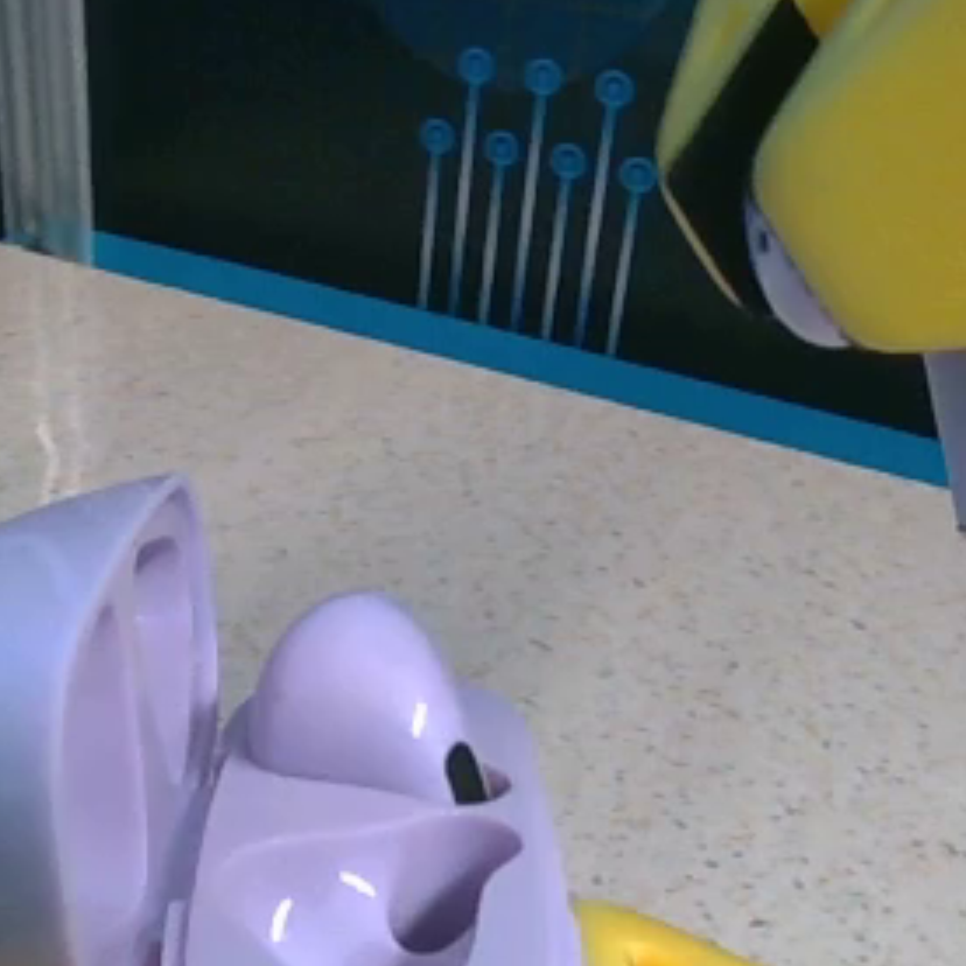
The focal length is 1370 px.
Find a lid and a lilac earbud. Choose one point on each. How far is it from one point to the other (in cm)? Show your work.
Lid: pixel (26, 694), depth ≈ 6.1 cm
Lilac earbud: pixel (351, 705), depth ≈ 8.3 cm
Offset in the image plane ≈ 1.5 cm
Depth offset = 8.3 - 6.1 = 2.2 cm
Distance = sqrt(offset in the image plane^2 + depth offset^2) = sqrt(1.5^2 + 2.2^2) = 2.7 cm
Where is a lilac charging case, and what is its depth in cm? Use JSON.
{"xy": [351, 939], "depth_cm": 7.2}
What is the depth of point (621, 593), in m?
0.51
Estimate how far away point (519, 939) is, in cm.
6.8
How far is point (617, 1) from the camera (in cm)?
64.1
